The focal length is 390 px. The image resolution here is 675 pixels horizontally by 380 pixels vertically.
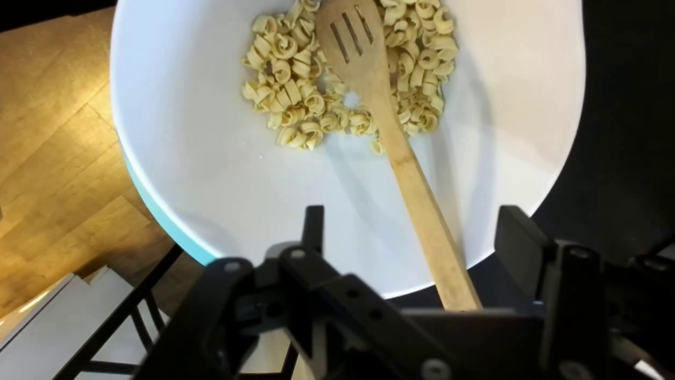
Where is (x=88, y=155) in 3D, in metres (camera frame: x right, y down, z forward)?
(-0.968, -0.133, 1.546)

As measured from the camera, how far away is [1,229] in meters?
1.82

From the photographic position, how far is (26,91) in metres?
1.43

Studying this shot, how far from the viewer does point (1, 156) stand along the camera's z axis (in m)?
1.60

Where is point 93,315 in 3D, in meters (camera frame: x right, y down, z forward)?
(-1.052, 0.541, 1.717)

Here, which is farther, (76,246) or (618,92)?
(76,246)

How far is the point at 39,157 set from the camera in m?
1.58

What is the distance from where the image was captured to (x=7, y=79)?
1.42 m

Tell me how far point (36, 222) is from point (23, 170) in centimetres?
27.8

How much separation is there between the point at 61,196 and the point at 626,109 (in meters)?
1.95

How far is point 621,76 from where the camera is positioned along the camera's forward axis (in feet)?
1.15

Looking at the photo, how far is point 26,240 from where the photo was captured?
1.85 metres

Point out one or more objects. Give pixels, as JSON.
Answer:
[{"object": "wooden fork", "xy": [398, 140]}]

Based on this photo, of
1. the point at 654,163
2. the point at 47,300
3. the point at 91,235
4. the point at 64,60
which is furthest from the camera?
the point at 91,235

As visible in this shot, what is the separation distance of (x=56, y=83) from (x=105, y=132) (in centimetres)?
21.6

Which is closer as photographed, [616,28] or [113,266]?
[616,28]

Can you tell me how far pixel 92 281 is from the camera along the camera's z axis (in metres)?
1.78

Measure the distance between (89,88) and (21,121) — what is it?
36.7 cm
